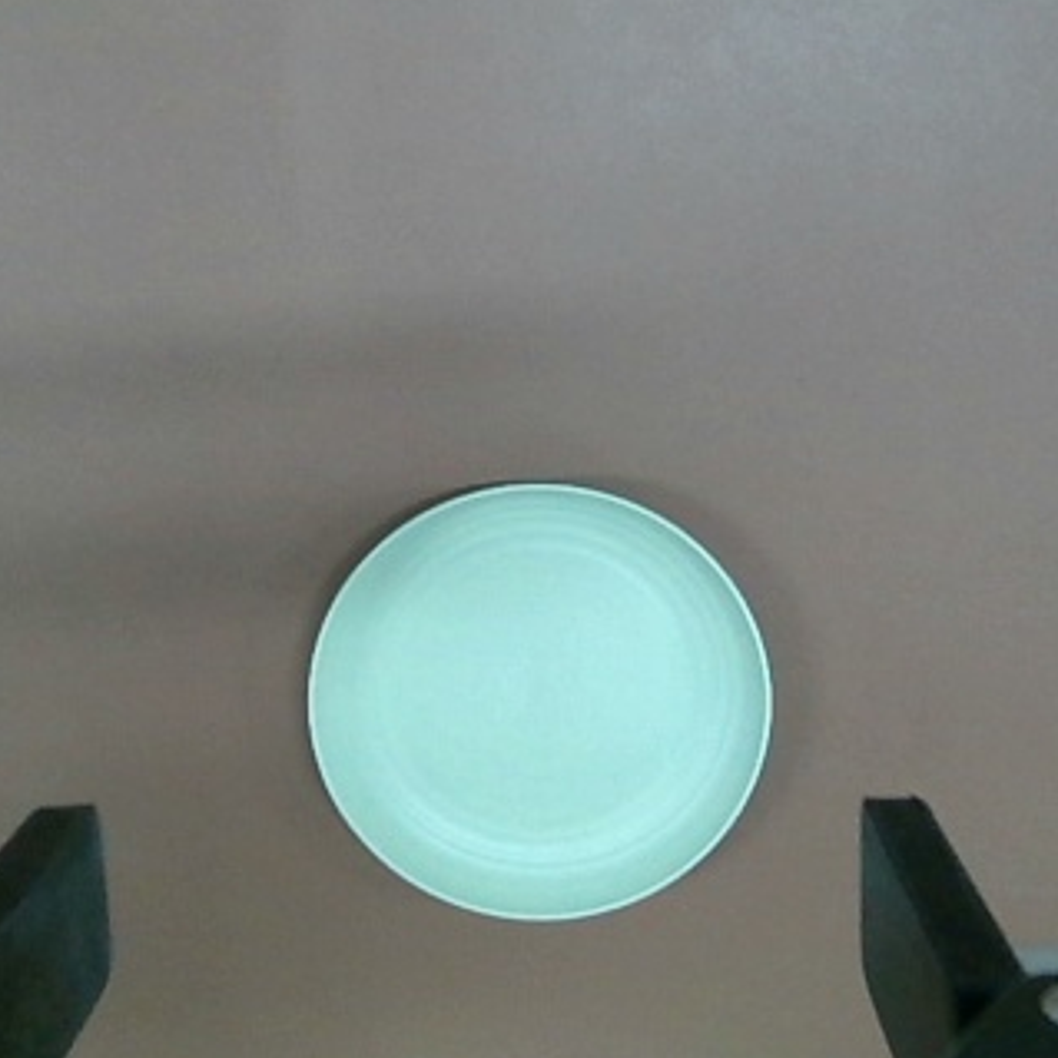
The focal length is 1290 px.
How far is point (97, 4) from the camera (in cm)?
59.0
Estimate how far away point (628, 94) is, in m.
0.59
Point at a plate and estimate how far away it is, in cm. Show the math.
Pixel: (542, 698)
Endpoints: (381, 543), (698, 860)
Apparent size = √((698 − 381)² + (860 − 543)²) = 448 px
Physical size ≈ 22.4 cm
Depth = focal length × physical size / apparent size = 1290 × 22.4 / 448 = 64.5 cm
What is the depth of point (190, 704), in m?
0.65
